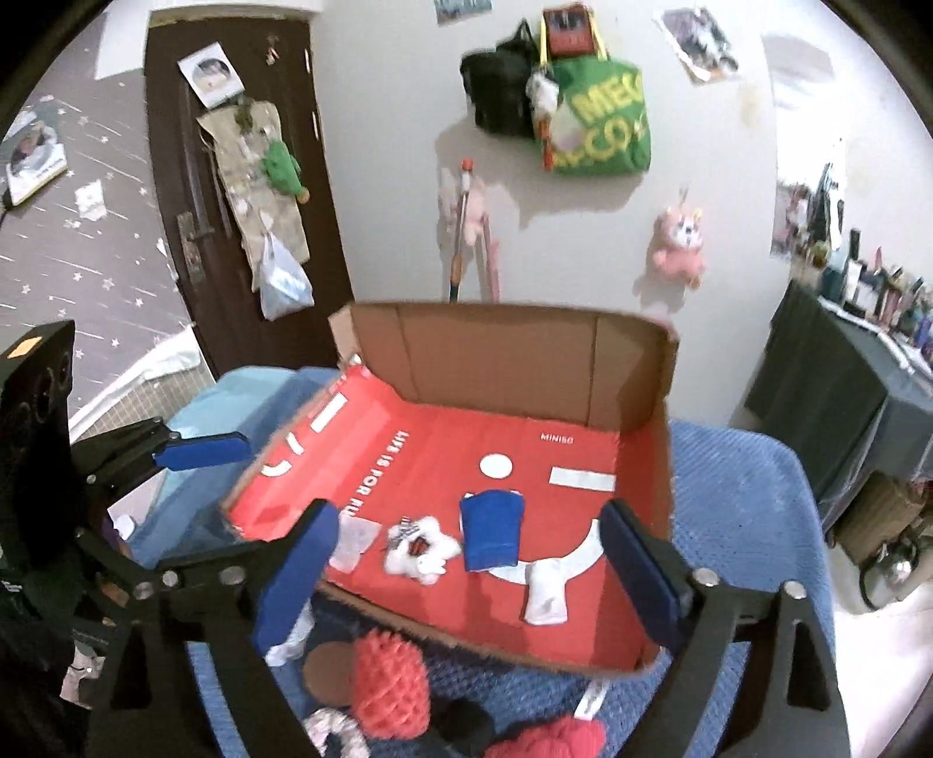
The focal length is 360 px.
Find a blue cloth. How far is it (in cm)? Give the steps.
Position in the image: (491, 528)
Endpoints: (462, 532), (521, 528)
Apparent size = sqrt((521 - 462)**2 + (532 - 528)**2) = 59 px
Physical size ~ 4.9 cm
Depth = focal length * physical size / apparent size = 360 * 4.9 / 59 = 29.9 cm
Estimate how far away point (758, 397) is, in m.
1.016
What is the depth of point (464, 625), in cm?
22.7
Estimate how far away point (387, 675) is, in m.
0.161
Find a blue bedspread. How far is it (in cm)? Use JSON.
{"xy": [735, 484], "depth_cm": 28.7}
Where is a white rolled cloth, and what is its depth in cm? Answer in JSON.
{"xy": [546, 592], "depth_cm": 22.5}
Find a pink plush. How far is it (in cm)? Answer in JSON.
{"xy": [680, 239], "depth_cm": 83.5}
